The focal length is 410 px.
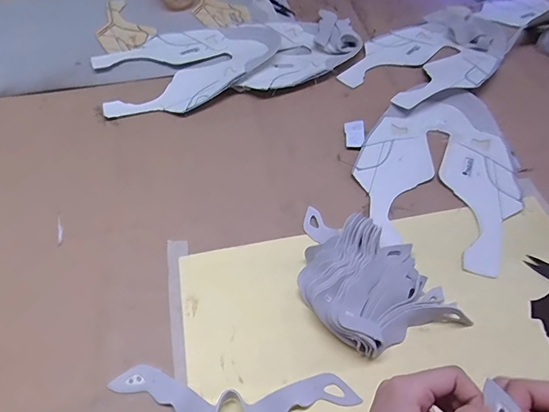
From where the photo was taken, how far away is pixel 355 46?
66.8 centimetres

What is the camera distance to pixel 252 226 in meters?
0.48

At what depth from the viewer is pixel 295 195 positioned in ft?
1.66

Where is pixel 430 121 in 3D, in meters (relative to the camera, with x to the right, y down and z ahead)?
(0.220, -0.118, 0.576)

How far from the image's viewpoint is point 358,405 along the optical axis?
0.37 metres

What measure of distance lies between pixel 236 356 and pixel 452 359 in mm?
213

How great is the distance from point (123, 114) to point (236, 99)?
163mm

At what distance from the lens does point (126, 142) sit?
549mm

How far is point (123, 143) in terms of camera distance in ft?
1.79

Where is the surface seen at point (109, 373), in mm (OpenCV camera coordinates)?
(-156, 159, 383)

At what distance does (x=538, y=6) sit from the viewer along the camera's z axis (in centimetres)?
77.0

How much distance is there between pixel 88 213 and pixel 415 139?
1.431 feet

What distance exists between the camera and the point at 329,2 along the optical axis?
2.557ft

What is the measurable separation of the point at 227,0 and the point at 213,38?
0.482 feet

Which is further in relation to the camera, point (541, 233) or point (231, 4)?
point (231, 4)

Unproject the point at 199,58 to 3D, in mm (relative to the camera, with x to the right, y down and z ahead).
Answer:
(-122, -240, 667)

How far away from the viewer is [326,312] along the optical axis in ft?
1.27

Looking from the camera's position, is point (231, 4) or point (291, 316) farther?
point (231, 4)

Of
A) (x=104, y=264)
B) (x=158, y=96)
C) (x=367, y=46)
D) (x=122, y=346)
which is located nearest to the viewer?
(x=122, y=346)

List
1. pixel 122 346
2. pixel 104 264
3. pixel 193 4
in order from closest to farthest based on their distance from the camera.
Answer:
pixel 122 346 → pixel 104 264 → pixel 193 4

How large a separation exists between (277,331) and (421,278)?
162 mm

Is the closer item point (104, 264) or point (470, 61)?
point (104, 264)

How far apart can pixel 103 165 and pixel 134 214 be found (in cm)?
9.0
